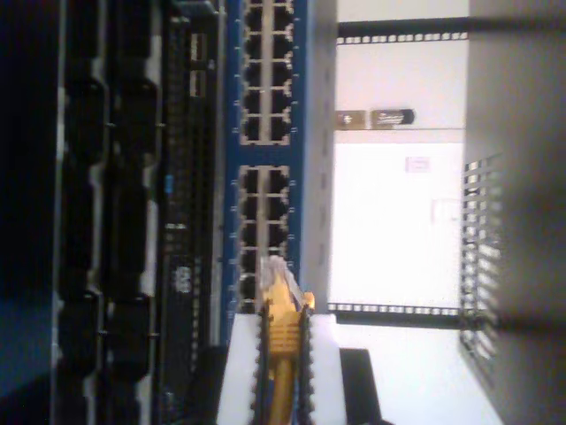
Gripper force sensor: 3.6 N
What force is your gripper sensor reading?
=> 3.6 N
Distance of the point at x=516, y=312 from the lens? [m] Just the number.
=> 0.433
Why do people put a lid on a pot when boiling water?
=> A lid keeps the heat in, so the water boils faster.
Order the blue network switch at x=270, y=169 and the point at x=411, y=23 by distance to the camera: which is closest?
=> blue network switch at x=270, y=169
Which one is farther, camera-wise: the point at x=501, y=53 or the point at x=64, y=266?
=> point at x=501, y=53
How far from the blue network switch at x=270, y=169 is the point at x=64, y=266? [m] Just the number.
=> 0.120
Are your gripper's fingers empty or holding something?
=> They are holding something, a yellow cable.
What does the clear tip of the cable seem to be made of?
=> Plastic
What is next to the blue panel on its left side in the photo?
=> A piece of black equipment is next to the blue panel on its left.
